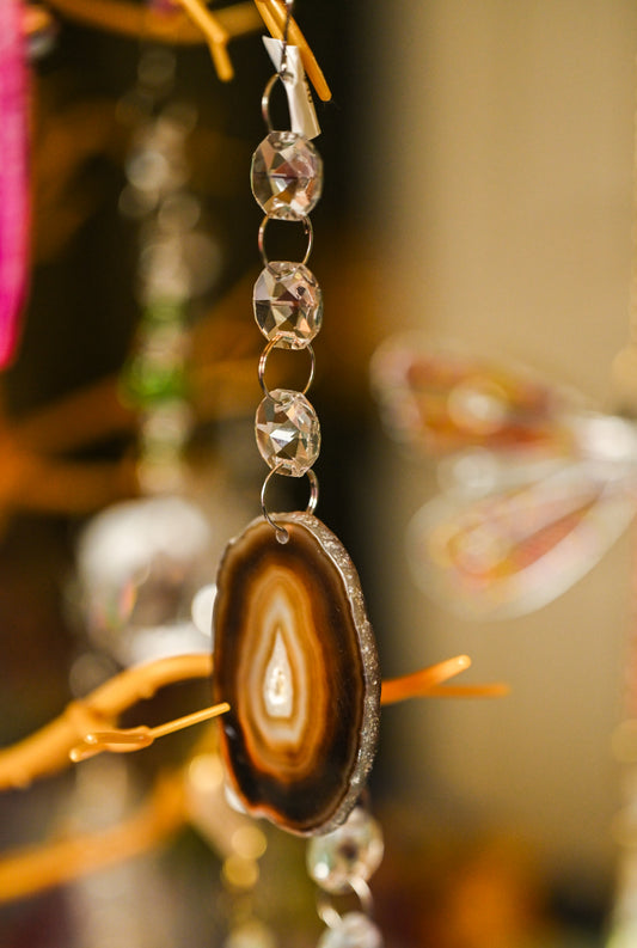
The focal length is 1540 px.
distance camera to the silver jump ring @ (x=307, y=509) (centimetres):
25.6
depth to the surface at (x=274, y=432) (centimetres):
24.8
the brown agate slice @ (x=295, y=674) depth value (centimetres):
24.8
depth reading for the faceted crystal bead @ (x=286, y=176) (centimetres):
24.4
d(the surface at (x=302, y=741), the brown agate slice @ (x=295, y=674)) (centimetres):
1.1
